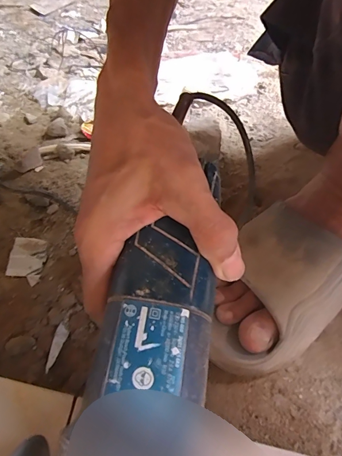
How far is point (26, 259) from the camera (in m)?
0.41
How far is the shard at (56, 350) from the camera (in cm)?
35.3
